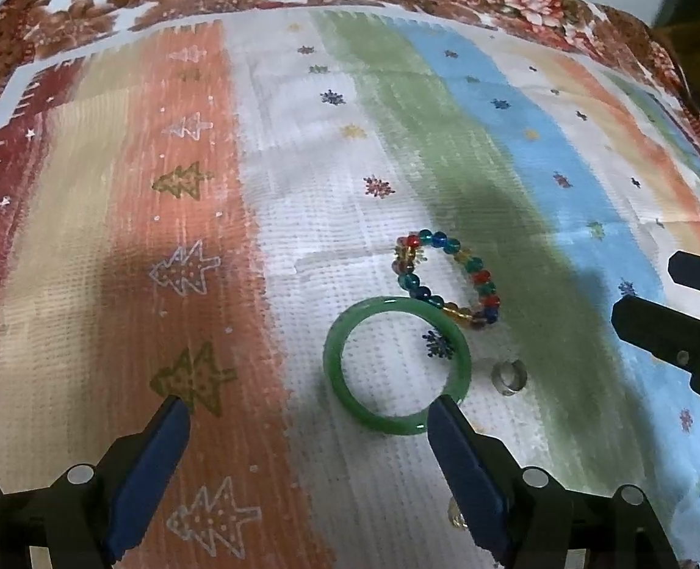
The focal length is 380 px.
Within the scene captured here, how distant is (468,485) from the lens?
0.082m

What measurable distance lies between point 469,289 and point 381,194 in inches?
3.42

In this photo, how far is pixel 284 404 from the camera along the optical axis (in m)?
0.169

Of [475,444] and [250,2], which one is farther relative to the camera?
[250,2]

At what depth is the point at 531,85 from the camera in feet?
1.351

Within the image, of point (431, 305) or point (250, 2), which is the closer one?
point (431, 305)

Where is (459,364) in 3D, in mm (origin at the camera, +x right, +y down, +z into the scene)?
(60, 42, 194)

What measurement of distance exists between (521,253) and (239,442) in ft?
0.709

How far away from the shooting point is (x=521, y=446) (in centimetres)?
17.5

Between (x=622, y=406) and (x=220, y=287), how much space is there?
27.0 centimetres

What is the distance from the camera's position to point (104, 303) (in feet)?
0.587

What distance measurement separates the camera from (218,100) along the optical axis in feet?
0.941

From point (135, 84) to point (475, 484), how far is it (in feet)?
1.350

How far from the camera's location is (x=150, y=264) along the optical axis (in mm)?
197

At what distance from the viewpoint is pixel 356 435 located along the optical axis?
16.7 centimetres

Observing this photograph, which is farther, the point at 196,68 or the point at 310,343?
the point at 196,68

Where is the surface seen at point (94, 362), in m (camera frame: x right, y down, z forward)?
(-0.133, 0.040, 0.160)
